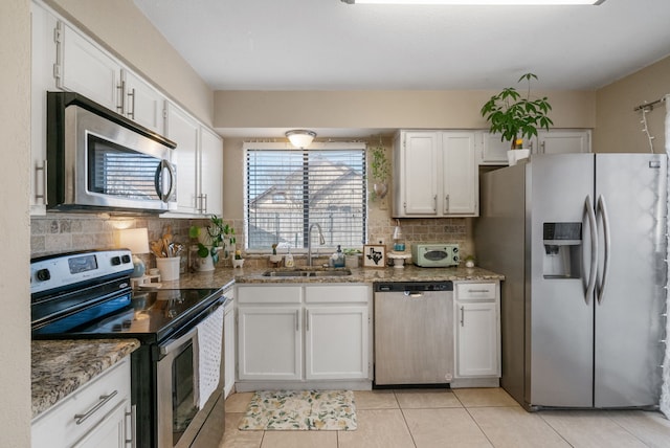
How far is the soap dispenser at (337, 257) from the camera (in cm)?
323.6
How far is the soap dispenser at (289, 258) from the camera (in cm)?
324.6
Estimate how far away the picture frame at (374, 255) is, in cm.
319.5
